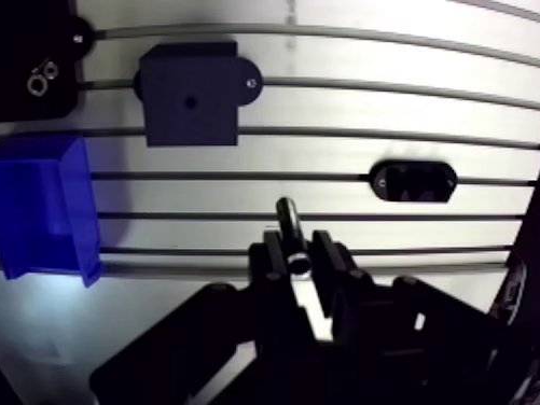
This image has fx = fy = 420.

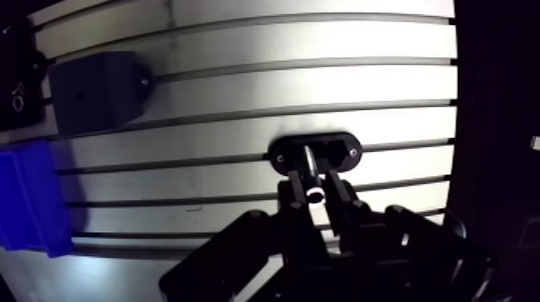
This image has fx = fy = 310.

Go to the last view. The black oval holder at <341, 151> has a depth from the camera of 0.310 m.
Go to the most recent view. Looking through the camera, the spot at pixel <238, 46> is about 0.310 m away.
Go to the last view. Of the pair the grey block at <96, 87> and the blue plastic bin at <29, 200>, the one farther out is the blue plastic bin.
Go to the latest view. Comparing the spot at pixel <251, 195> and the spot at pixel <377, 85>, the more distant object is the spot at pixel <251, 195>.
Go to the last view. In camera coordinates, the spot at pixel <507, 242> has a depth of 1.053 m.
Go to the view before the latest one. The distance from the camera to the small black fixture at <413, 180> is 0.409 m.
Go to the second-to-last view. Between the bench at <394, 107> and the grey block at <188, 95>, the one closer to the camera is the grey block.
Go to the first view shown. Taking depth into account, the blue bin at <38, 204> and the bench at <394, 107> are 0.406 m apart.
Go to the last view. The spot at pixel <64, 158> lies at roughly 0.358 m from the camera.
